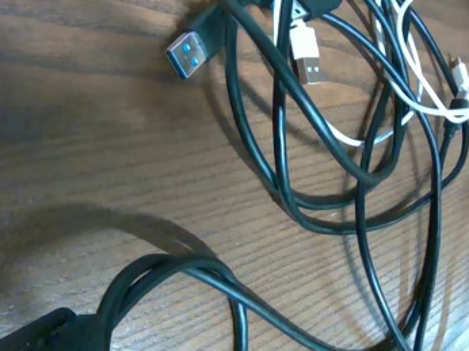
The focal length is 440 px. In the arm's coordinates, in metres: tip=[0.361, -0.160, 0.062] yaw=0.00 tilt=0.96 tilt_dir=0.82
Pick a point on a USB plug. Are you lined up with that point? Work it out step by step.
USB plug: pixel (189, 52)
Spot straight below the gripper: (146, 303)
Error right in the image ~ 0.007 m
Error up in the image ~ 0.090 m
Image right, in the arm's axes = (cos(yaw), sin(yaw)) = (cos(0.00), sin(0.00)) = (1.000, 0.000)
Image up, in the arm's axes = (-sin(yaw), cos(yaw)) = (0.000, 1.000)
Move = error right * image right + error up * image up = 0.007 * (1.000, 0.000) + 0.090 * (0.000, 1.000) = (0.007, 0.090) m
Goal = tip + move = (0.361, -0.160) + (0.007, 0.090) = (0.368, -0.070) m
Length of the move = sqrt(0.007**2 + 0.090**2) = 0.090 m
Lined up (within 0.02 m)? 0.090 >= 0.02, so no
